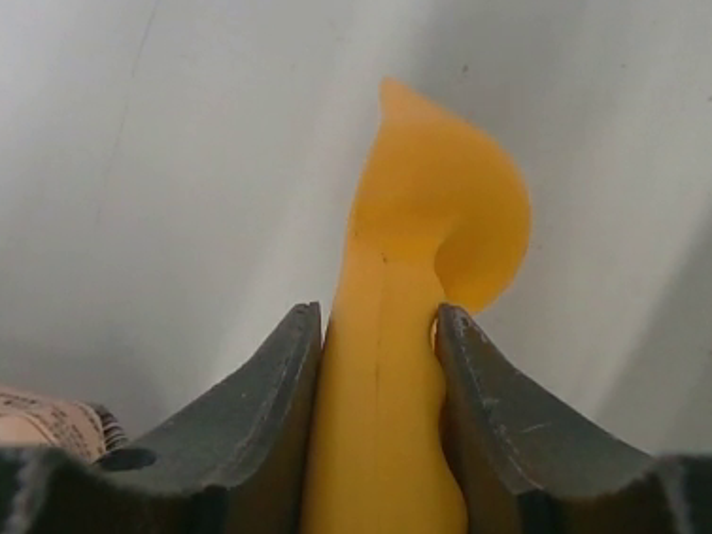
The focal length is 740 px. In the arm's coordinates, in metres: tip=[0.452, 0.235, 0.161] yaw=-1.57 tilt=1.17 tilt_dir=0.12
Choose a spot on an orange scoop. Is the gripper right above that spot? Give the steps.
Orange scoop: pixel (439, 221)
Spot straight below the gripper: (375, 314)
Error right in the picture ≈ 0.007 m
Error up in the picture ≈ 0.027 m
Picture right, in the arm's axes = (cos(yaw), sin(yaw)) = (cos(-1.57), sin(-1.57)) = (0.001, -1.000)
Picture up, in the arm's axes = (-sin(yaw), cos(yaw)) = (1.000, 0.001)
Move = error right · picture right + error up · picture up = 0.007 · (0.001, -1.000) + 0.027 · (1.000, 0.001) = (0.027, -0.007) m
Target = tip + move = (0.452, 0.235) + (0.027, -0.007) = (0.479, 0.228) m
Distance to move = √(0.027² + (-0.007)²) = 0.028 m
Lined up (within 0.02 m)? 0.028 ≥ 0.02, so no
